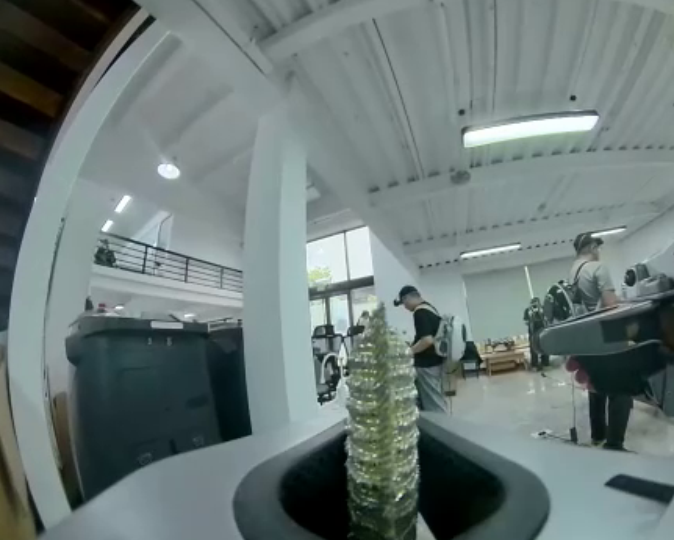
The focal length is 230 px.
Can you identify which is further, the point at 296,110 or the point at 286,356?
the point at 296,110

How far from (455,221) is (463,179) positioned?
1440 mm

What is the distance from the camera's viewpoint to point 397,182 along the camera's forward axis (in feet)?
9.046

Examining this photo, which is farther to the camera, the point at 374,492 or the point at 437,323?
the point at 437,323

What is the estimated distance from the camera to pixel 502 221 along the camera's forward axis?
3.608 metres

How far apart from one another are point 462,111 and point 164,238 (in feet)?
21.071

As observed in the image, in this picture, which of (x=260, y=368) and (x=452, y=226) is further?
(x=452, y=226)

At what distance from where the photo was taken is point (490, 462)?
0.048 metres

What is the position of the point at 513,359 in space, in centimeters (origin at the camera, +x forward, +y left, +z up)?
(398.9, -376.1, -188.7)

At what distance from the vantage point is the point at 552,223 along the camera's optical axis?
10.734ft

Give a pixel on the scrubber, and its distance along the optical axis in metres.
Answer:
(382, 370), 0.071 metres

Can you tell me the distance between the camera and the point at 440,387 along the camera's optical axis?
82.02 inches

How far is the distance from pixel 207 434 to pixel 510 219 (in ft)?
15.737

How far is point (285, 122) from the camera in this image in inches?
53.00

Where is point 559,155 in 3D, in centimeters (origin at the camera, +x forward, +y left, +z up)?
(192.6, -248.3, 144.0)

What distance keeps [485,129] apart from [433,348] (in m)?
1.982

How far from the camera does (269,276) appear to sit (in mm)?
1092

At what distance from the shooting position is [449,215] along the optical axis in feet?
11.464
